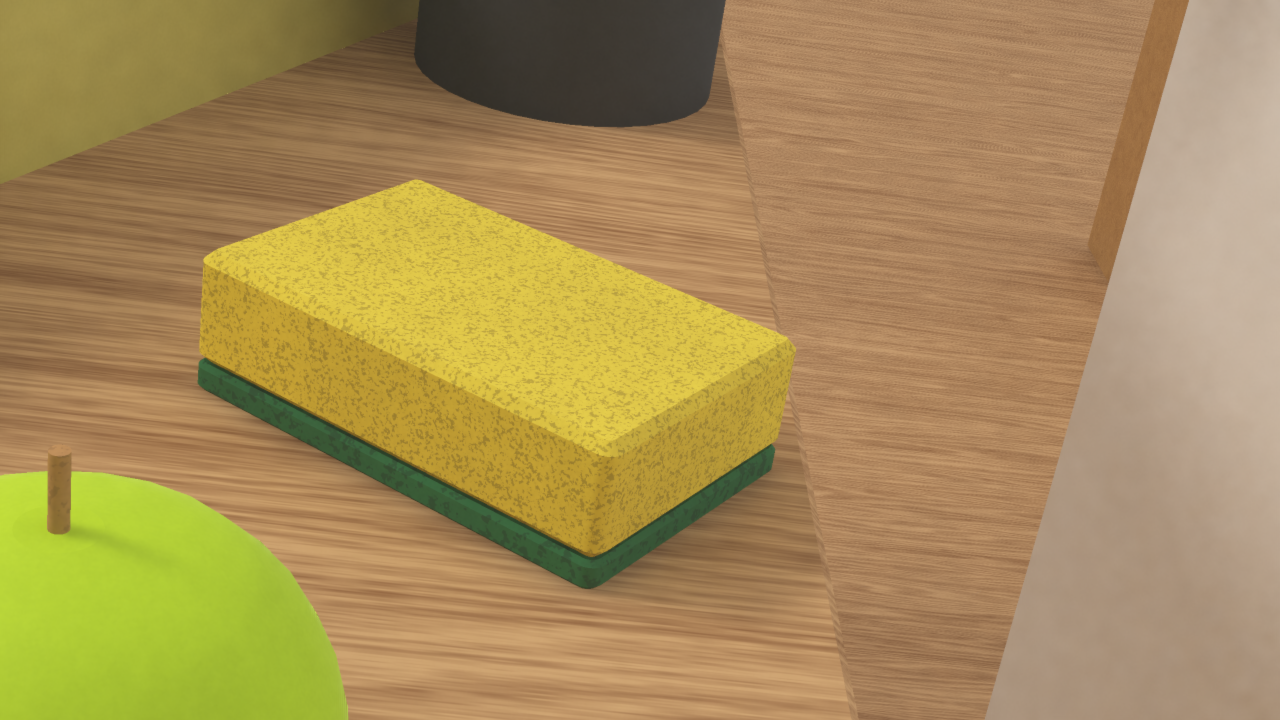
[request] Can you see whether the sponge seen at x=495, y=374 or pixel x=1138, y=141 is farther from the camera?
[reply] Pixel x=1138, y=141.
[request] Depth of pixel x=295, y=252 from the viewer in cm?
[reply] 36.9cm.
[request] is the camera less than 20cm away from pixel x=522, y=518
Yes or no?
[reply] No.
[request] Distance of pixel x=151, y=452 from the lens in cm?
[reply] 35.4cm.
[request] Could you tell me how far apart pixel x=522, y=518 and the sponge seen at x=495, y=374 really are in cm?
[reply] 2.5cm.
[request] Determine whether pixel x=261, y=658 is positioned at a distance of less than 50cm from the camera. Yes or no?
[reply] Yes.
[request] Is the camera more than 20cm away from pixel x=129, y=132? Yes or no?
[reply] Yes.
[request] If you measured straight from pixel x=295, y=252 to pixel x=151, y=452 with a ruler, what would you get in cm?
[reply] 4.7cm.
